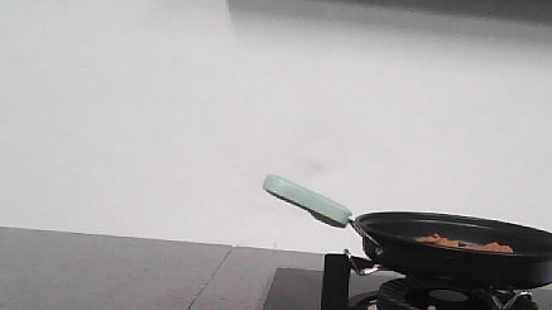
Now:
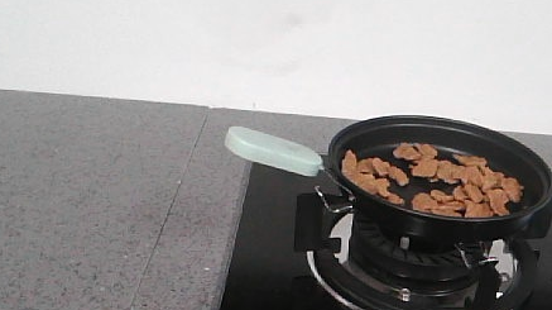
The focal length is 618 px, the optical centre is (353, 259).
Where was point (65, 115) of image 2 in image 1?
[96, 245]
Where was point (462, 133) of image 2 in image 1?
[479, 228]
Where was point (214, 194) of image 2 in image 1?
[236, 294]
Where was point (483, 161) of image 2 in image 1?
[501, 246]
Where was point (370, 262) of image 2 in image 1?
out of view
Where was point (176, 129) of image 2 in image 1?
[201, 256]
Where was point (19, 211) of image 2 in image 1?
[44, 297]
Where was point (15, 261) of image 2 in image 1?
out of view
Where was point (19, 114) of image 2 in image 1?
[53, 243]
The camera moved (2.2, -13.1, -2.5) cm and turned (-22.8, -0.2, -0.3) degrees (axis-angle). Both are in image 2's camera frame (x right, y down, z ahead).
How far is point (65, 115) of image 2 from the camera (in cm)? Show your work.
Same point in image 1: (96, 245)
Lens distortion: small
Corrected for the turn = (96, 245) rotated by (22.8, 0.2, 0.3) degrees = (75, -19)
Shift in y = -19 - 115 = -134 px
Pixels from centre = -19 - 259 = -278 px
Depth = (focal length × move down - pixels from centre × move ahead) / shift = (618 × (-13.1) - (-278) × (-2.5)) / (-134) = (-8095.8 - 695) / (-134) = -8790.8 / (-134) = 65.6 cm
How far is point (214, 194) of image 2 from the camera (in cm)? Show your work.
Same point in image 1: (236, 294)
Lens distortion: small
Corrected for the turn = (236, 294) rotated by (22.8, 0.2, 0.3) degrees = (232, 39)
Shift in y = 39 - 194 = -155 px
Pixels from centre = 39 - 259 = -220 px
Depth = (focal length × move down - pixels from centre × move ahead) / shift = (618 × (-13.1) - (-220) × (-2.5)) / (-155) = (-8095.8 - 550) / (-155) = -8645.8 / (-155) = 55.8 cm
